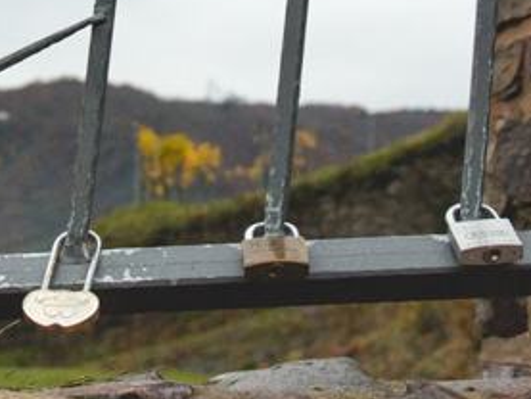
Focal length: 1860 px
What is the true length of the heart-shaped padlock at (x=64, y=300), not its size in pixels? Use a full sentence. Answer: The longest measurement of the heart-shaped padlock at (x=64, y=300) is around 0.08 m.
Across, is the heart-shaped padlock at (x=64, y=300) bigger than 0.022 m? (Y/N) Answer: Y
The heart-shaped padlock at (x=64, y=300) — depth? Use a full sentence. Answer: The z-distance from the camera to the heart-shaped padlock at (x=64, y=300) is 1.42 m.
